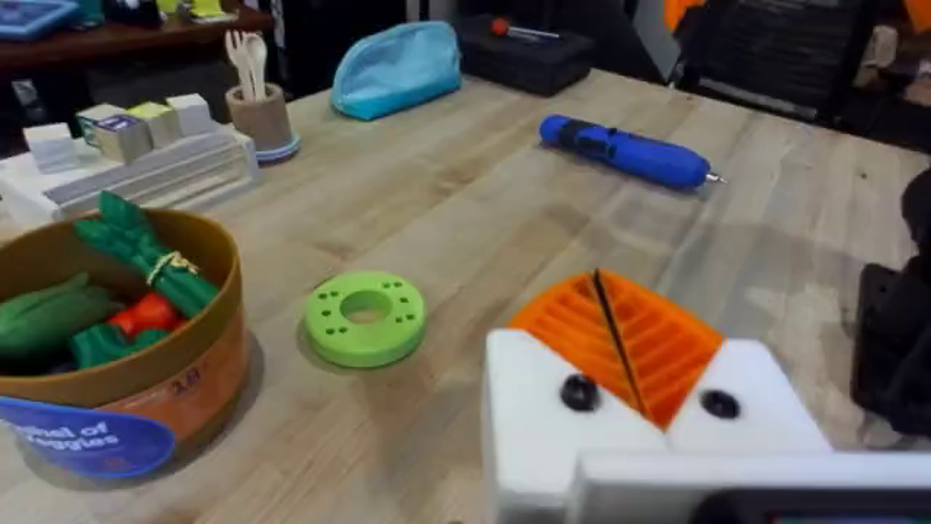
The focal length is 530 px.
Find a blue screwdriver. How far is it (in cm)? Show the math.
Location: (664, 162)
Opposite edges: (543, 122), (720, 181)
Apparent size = √((720 - 543)² + (181 - 122)²) = 187 px
Physical size ≈ 22.2 cm
Depth = focal length · physical size / apparent size = 530 · 22.2 / 187 = 62.9 cm
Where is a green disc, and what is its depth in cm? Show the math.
Location: (364, 310)
Opposite edges: (306, 320), (424, 320)
Apparent size = 424 - 306 = 118 px
Physical size ≈ 8.3 cm
Depth = focal length · physical size / apparent size = 530 · 8.3 / 118 = 37.3 cm
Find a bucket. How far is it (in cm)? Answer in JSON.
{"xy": [172, 384], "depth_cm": 26.0}
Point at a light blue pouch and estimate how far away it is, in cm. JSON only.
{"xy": [399, 66], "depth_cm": 71.6}
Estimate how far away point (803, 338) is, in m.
0.43
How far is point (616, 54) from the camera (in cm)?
146.3
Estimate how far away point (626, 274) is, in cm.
47.5
